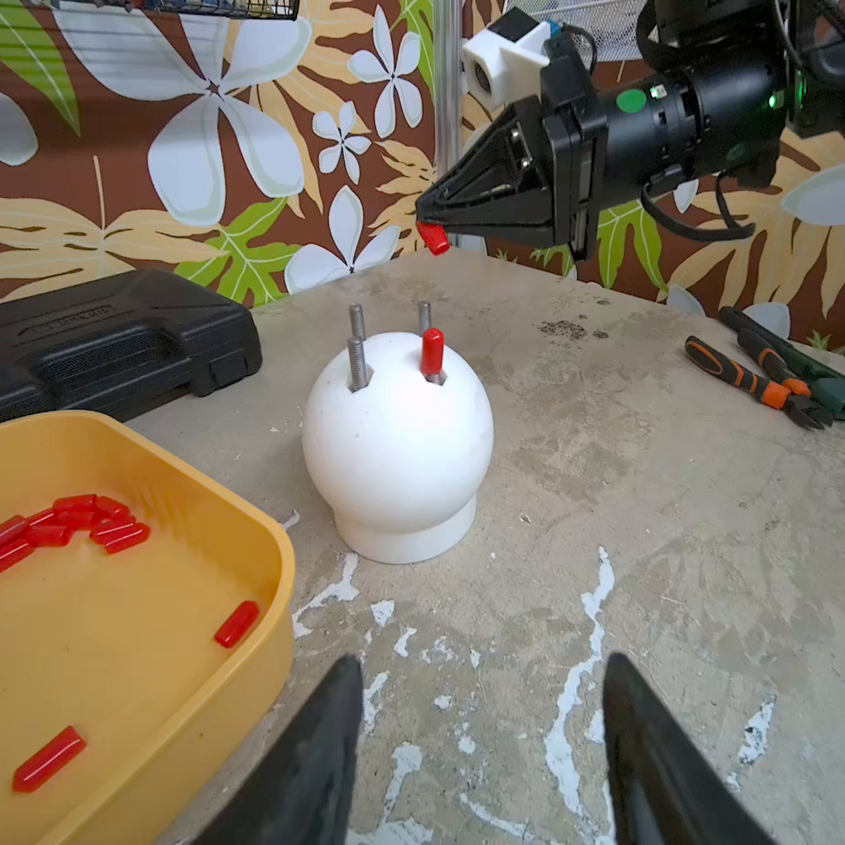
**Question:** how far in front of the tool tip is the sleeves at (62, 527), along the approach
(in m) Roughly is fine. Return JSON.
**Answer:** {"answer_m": 0.17}

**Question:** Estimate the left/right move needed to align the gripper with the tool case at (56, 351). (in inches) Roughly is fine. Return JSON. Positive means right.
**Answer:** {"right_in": -13}

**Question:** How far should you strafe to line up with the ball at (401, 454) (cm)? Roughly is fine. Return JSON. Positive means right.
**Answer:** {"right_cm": -5}

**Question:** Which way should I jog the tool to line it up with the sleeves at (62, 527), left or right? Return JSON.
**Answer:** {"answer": "left"}

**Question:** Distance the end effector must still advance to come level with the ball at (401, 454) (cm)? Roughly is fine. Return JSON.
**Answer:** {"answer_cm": 16}

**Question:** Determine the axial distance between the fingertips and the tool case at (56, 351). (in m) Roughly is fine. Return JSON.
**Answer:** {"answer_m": 0.28}

